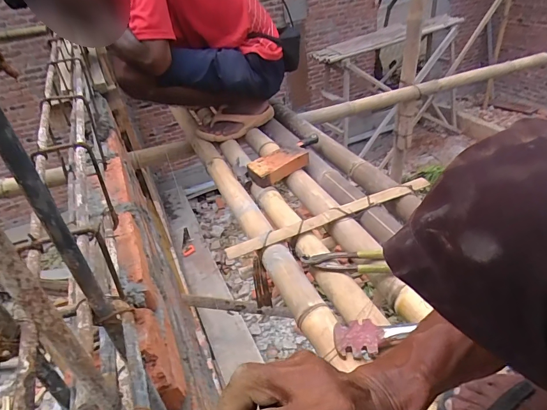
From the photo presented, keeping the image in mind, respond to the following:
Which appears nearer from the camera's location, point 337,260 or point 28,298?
point 28,298

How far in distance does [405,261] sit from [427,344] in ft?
0.509

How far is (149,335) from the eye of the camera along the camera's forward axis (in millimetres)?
337

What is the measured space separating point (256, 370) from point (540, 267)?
0.541ft

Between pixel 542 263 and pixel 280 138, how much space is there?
1.115 m

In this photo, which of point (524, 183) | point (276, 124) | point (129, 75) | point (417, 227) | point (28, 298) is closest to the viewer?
point (28, 298)

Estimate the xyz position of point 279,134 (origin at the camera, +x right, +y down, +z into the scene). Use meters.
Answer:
(0.020, -0.240, 1.260)

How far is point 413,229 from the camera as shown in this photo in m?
0.199

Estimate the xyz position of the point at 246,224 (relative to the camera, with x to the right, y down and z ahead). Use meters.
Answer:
(-0.062, 0.044, 0.856)

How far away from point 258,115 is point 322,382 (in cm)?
117.8

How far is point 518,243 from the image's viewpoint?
0.502 ft

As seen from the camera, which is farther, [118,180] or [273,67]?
[273,67]

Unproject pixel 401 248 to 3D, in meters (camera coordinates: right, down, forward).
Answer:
(0.070, 0.024, 0.203)

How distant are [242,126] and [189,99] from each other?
0.207 meters

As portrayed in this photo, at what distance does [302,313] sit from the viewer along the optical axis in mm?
636

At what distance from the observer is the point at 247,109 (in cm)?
137.5

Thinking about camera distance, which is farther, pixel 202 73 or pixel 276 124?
pixel 276 124

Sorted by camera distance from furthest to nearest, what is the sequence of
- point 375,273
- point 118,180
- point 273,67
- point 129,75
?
point 273,67
point 129,75
point 375,273
point 118,180

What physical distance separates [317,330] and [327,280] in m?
0.116

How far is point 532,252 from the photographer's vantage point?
150mm

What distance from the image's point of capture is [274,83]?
1289 millimetres

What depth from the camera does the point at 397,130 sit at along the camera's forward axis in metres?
1.933

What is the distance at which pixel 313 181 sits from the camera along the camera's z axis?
0.973 metres
